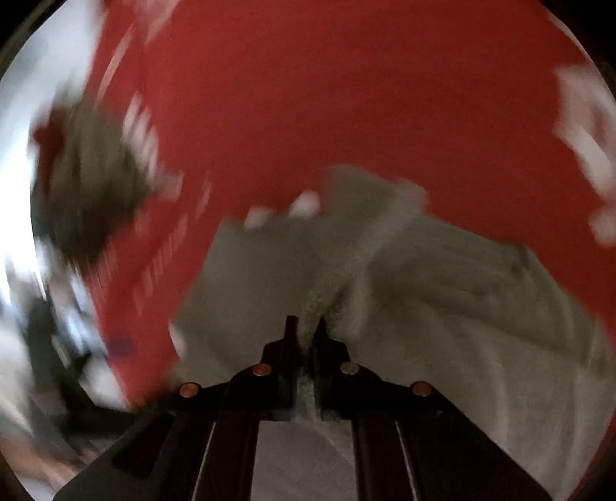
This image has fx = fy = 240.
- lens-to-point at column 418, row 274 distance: 16 cm
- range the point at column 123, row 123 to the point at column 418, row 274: 70 cm
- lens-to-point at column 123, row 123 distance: 40 cm
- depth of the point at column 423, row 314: 15 cm
